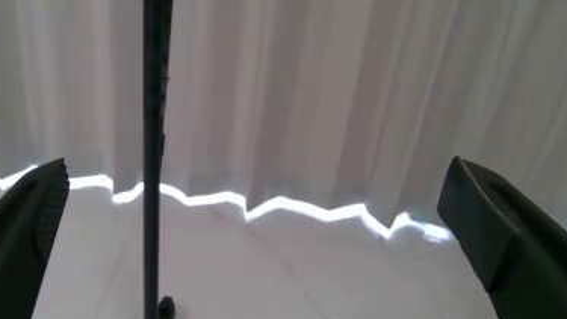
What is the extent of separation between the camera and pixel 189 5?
4.303 ft

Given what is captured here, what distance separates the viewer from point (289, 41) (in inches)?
53.63

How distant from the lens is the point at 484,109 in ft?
4.693

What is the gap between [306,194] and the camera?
1.596 metres

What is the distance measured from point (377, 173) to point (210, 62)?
595mm

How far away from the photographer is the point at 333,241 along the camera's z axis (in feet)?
4.655

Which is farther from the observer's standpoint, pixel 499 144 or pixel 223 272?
pixel 499 144

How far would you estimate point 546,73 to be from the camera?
1.420 meters

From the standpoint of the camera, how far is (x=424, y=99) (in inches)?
55.57

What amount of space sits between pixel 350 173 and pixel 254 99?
39.2 centimetres

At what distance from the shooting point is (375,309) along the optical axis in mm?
1195

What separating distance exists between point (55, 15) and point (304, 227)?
0.921 metres

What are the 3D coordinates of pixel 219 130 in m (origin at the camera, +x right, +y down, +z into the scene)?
(-0.195, -0.086, 1.489)

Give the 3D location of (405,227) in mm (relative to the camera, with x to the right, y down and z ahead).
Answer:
(368, 210, 1554)

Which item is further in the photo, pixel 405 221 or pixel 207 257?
pixel 405 221

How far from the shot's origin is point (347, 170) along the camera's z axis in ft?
5.155

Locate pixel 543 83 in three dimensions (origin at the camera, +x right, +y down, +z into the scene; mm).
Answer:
(690, -200, 1433)

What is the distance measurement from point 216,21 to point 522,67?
81.9 centimetres

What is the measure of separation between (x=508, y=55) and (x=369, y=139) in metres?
0.413

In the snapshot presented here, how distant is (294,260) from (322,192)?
338 mm
